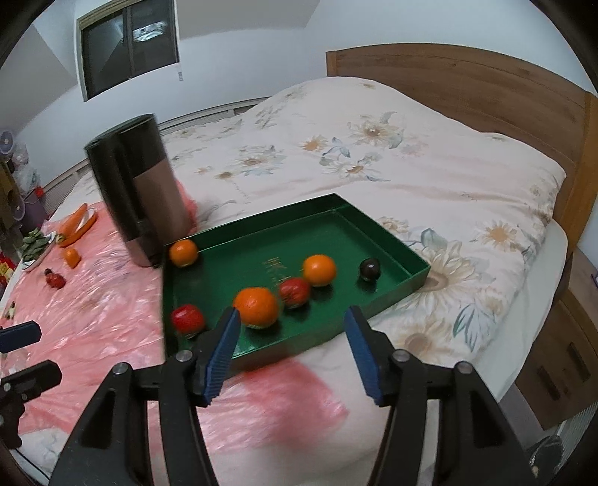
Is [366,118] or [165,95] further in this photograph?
[165,95]

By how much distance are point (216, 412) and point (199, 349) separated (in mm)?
120

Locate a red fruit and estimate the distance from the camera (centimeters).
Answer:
(188, 319), 20.6 centimeters

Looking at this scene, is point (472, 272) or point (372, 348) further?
point (472, 272)

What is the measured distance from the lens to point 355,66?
111.2 cm

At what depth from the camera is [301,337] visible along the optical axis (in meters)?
0.193

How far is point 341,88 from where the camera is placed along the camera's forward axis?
2.433 ft

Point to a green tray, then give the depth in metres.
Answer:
(396,243), 0.281 metres

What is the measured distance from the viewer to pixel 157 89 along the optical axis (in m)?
1.315

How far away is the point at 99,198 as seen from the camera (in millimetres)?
611

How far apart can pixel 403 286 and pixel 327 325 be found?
0.095 metres

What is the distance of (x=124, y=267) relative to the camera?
336 mm

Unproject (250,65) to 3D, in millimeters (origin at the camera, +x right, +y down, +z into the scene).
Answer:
(-360, -1606, 1486)

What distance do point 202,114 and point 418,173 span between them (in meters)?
1.886

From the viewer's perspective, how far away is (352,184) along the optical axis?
454mm

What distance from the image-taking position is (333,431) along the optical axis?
133 millimetres

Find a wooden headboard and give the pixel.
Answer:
[467, 86]

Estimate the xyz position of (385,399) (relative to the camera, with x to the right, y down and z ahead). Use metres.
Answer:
(0.031, 0.049, 0.060)

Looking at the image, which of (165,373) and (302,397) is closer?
(165,373)

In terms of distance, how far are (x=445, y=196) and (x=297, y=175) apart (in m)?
0.329

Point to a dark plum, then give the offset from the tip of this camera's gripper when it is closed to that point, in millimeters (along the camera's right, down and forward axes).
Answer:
(370, 269), offset (89, -15, 126)
